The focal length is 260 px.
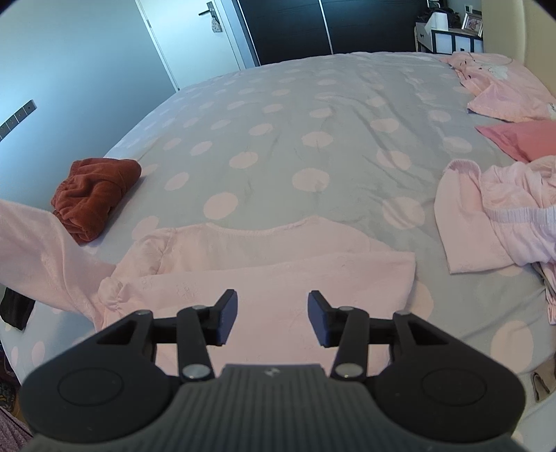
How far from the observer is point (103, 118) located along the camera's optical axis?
1.651 m

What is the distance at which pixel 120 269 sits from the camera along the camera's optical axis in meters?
0.414

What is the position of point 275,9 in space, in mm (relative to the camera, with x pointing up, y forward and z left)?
(1919, 1613, -18)

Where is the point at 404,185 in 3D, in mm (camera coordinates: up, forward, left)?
(81, 401, -224)

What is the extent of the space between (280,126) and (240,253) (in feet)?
1.354

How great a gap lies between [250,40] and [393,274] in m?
2.447

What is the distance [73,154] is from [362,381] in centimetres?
215.2

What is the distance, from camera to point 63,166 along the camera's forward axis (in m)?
1.381

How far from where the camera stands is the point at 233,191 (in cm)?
51.3

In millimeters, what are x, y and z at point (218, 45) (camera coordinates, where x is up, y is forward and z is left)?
(1768, 1946, 516)

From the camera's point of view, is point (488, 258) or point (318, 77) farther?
point (318, 77)

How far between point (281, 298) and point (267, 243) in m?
0.104

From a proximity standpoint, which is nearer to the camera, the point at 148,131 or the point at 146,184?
the point at 146,184

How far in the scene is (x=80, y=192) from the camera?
0.521m

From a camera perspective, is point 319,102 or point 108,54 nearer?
point 319,102

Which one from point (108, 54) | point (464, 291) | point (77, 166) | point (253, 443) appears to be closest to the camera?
point (253, 443)

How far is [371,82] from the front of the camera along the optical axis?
74.8 centimetres

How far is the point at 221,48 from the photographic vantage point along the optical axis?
1970mm

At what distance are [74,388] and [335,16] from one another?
7.969ft

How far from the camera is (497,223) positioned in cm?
27.0

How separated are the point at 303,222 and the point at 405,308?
198 millimetres

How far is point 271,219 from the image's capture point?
1.425 ft

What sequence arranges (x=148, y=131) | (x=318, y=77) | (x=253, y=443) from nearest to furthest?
1. (x=253, y=443)
2. (x=318, y=77)
3. (x=148, y=131)
